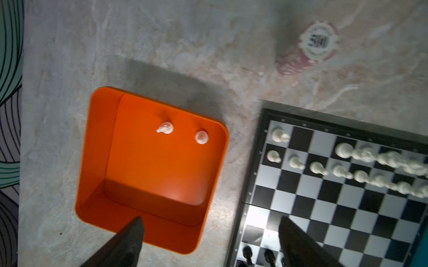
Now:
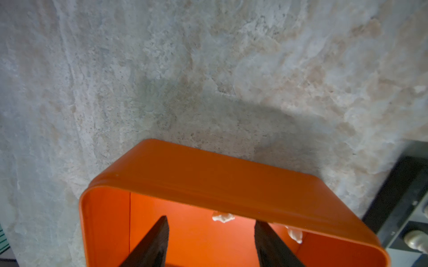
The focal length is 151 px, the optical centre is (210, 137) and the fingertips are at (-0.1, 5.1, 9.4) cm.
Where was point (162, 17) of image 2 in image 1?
[143, 34]
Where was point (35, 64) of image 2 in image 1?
[79, 49]
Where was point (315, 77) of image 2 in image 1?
[213, 64]
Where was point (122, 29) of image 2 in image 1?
[125, 37]
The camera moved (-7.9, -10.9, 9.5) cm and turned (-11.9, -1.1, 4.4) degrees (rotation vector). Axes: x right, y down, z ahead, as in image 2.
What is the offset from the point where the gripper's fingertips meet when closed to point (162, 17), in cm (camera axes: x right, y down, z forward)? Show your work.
Same point in image 1: (143, 34)
Lens distortion: small
With the camera's turn undone = (143, 34) rotated by (11.9, 1.1, -4.4) degrees = (124, -12)
Shift in x = 124 - 162 = -38 px
Pixels from centre = 124 - 210 = -86 px
Depth = (focal length * move right - pixels from centre * move ahead) / shift = (151 * (-7.9) - (-86) * 9.5) / (-38) = (-1192.9 - (-817)) / (-38) = -375.9 / (-38) = 9.9 cm
Right of the camera ~ -3.2 cm
Down from the camera ~ -7.4 cm
Offset = (right, down, depth) - fingertips = (-3.2, -7.4, 9.9) - (-0.1, 5.1, 9.4) = (-3.1, -12.5, 0.5) cm
If I closed now, would that point be between the fingertips? no
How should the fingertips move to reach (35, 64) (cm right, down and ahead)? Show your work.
Same point in image 1: (79, 49)
Lens distortion: small, but non-square pixels can throw off triangulation
Depth ~ 12.0 cm
Right of the camera ~ -14.0 cm
Down from the camera ~ -5.5 cm
Offset = (right, down, depth) - fingertips = (-14.0, -5.5, 12.0) - (-0.1, 5.1, 9.4) = (-13.9, -10.6, 2.6) cm
If I closed now, would that point be between the fingertips? no
